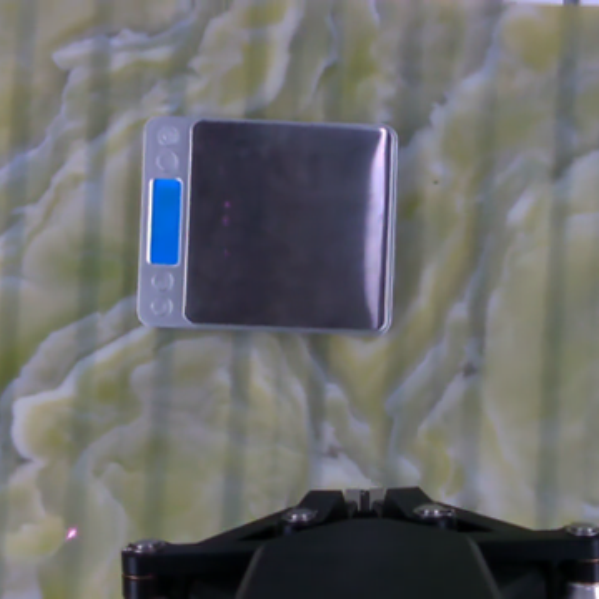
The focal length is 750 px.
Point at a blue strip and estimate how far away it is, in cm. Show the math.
Pixel: (167, 192)
Edges: (163, 263), (167, 180)
Size in the image = sqrt((167 - 163)**2 + (263 - 180)**2) = 83 px
Physical size ~ 4.2 cm
Depth = focal length * physical size / size in the image = 750 * 4.2 / 83 = 38.0 cm
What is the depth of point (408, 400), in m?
0.389
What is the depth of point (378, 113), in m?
0.389
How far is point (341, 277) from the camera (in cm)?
37.4
